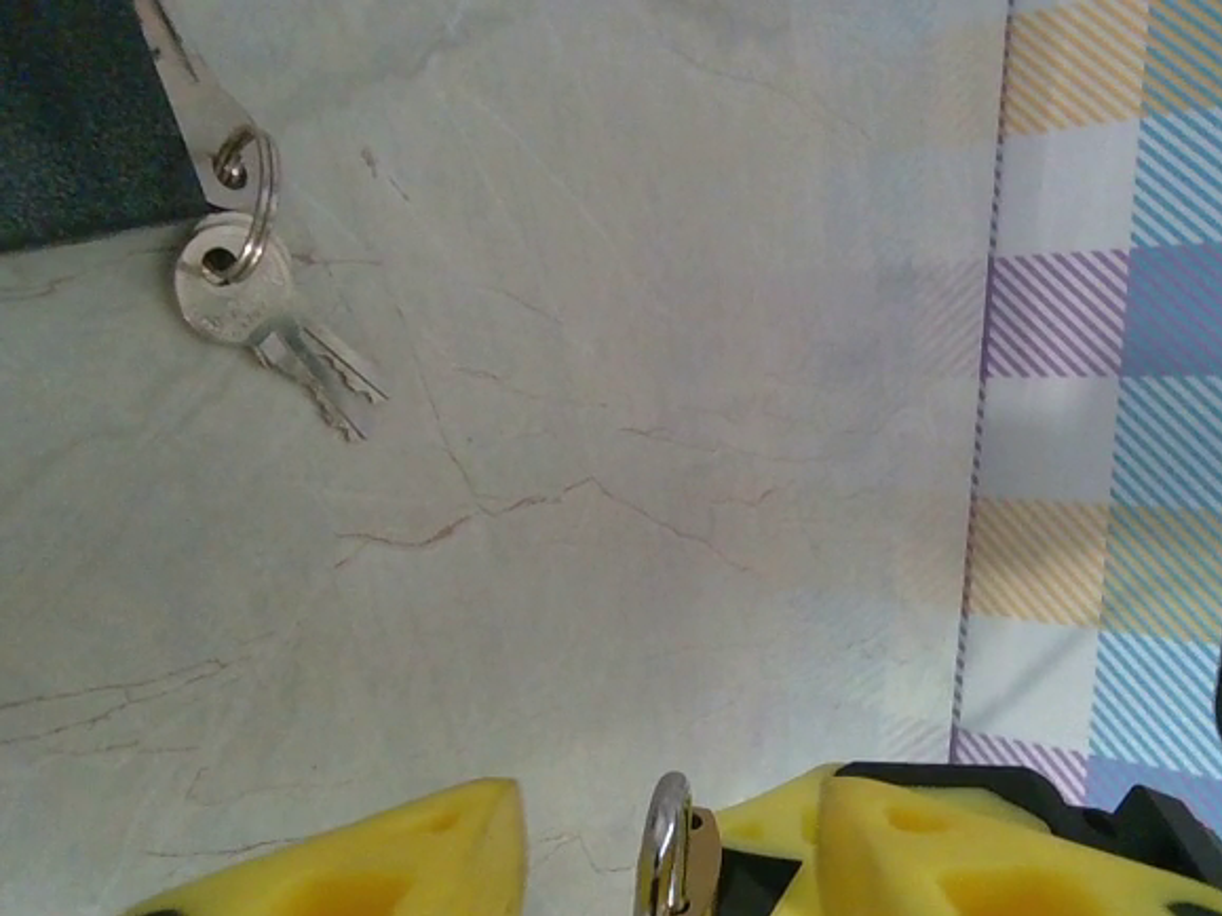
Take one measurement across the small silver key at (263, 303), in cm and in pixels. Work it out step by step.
True size ≈ 3.7 cm
Endpoints: (185, 249), (381, 385)
Apparent size = sqrt((381 - 185)^2 + (385 - 249)^2) = 239 px
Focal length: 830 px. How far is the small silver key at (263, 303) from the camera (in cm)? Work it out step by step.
Distance from the camera = focal length * true size / apparent size = 830 * 3.7 / 239 = 12.8 cm
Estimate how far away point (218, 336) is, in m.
0.12
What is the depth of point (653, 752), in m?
0.23
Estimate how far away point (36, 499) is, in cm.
10.0
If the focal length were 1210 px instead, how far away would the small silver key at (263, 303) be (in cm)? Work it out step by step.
Distance from the camera = focal length * true size / apparent size = 1210 * 3.7 / 239 = 18.7 cm
